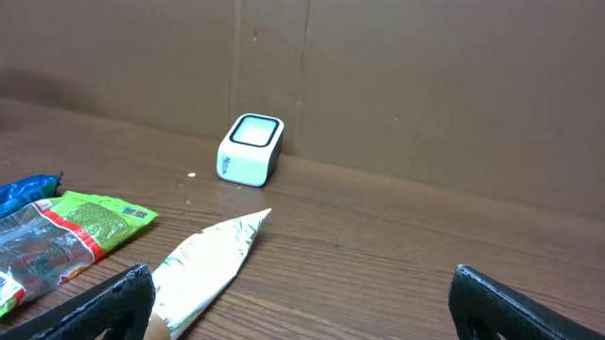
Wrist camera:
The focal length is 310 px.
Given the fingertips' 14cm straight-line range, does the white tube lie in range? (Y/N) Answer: N
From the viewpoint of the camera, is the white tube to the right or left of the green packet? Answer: right
